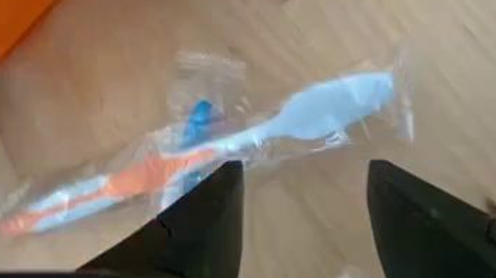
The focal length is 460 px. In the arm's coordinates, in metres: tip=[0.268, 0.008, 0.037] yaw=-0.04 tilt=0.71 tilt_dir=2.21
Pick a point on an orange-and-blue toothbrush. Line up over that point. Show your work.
Orange-and-blue toothbrush: pixel (201, 148)
Going straight down, the gripper lands at: (354, 178)
Gap right in the image ≈ -0.051 m
Gap up in the image ≈ 0.011 m
Image right, in the arm's axes = (cos(yaw), sin(yaw)) = (cos(-0.04), sin(-0.04)) = (0.999, -0.040)
Image up, in the arm's axes = (-sin(yaw), cos(yaw)) = (0.040, 0.999)
Move = gap right * image right + gap up * image up = -0.051 * (0.999, -0.040) + 0.011 * (0.040, 0.999) = (-0.051, 0.013) m
Goal = tip + move = (0.268, 0.008) + (-0.051, 0.013) = (0.217, 0.021) m
Distance to move = sqrt((-0.051)^2 + 0.013^2) = 0.053 m
Lined up to begin with (within 0.02 m)? 0.053 >= 0.02, so no
